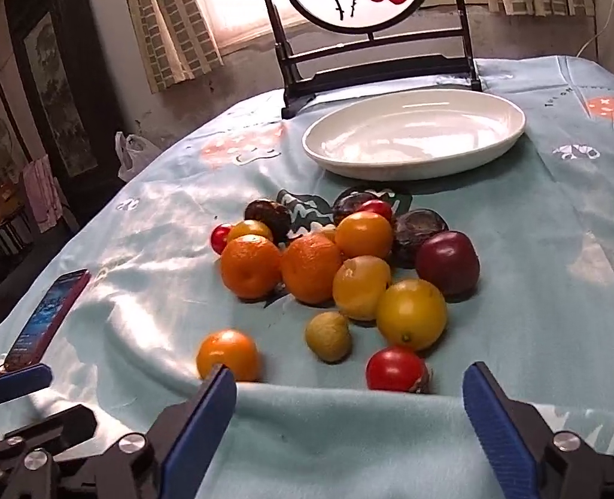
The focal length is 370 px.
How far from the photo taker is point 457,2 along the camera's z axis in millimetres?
487

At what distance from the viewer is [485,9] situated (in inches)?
35.90

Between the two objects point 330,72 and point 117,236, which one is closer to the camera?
point 117,236

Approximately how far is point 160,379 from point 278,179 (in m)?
0.274

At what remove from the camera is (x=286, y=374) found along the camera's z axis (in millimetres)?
205

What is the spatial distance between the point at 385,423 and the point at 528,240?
17.2cm

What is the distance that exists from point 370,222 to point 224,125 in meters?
0.600

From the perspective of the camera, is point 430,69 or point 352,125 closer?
point 352,125

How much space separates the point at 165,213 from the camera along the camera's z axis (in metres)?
0.459

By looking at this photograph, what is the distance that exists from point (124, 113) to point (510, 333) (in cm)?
191.0

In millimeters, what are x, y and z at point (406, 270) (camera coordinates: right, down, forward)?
(68, 14, 248)

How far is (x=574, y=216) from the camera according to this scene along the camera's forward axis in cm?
22.7

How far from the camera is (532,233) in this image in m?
0.230

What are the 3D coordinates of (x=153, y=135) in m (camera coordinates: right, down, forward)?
(-0.758, -0.558, 1.634)

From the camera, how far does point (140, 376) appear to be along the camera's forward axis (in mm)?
238

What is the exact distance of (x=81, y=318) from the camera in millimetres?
328

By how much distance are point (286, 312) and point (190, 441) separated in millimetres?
168

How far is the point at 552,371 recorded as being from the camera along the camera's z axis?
0.476ft

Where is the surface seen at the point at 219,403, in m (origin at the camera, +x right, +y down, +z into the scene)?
(-0.027, 0.045, 0.101)

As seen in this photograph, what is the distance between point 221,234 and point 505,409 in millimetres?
276

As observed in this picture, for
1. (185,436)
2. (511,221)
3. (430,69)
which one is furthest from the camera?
(430,69)

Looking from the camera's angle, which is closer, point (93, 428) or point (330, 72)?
point (93, 428)

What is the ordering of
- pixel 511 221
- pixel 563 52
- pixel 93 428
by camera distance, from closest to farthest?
pixel 93 428 < pixel 511 221 < pixel 563 52
